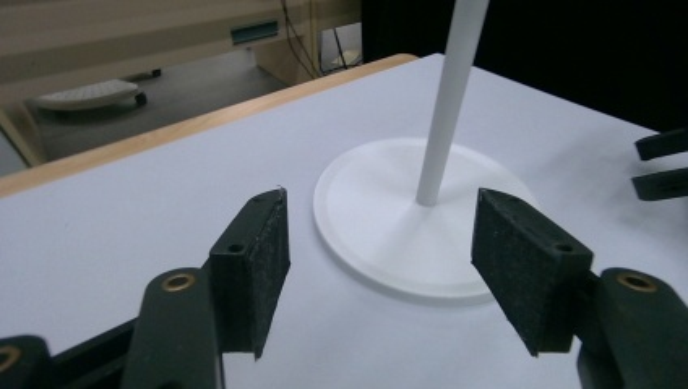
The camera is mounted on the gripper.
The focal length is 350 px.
Q1. How far does the point at column 271, row 23 sit from the point at column 425, row 41? Use centimetres.
A1. 67.5 centimeters

Q2. Estimate, in the real 3D scene, the distance from the point at column 297, row 281 to the point at column 20, row 91. Use centimetres.
A2. 133.2 centimeters

Q3. In this image, is the point at column 130, row 36 over 200 centimeters away from the camera?
A3. No

